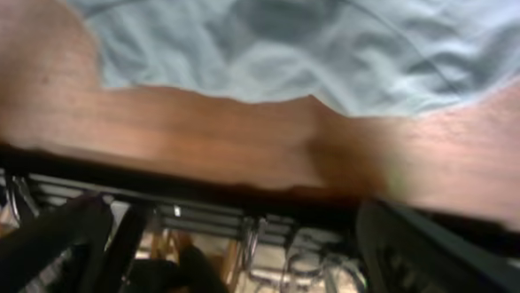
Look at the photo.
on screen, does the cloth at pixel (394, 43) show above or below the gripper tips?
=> The cloth at pixel (394, 43) appears above the gripper tips in the shot.
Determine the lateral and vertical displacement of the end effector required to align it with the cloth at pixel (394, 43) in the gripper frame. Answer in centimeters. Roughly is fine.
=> It's 8 cm right and 5 cm up in the gripper's frame.
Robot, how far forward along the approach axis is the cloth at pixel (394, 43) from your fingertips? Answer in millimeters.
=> Around 80 mm forward.
